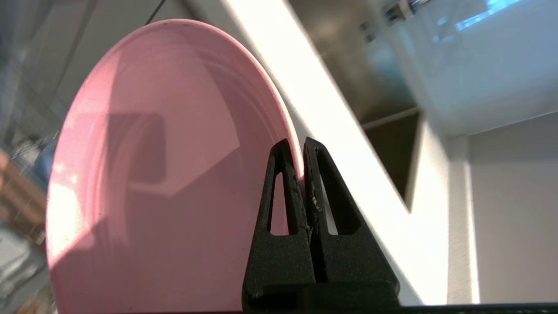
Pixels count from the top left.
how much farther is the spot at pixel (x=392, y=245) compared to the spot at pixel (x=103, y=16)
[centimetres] 7.2
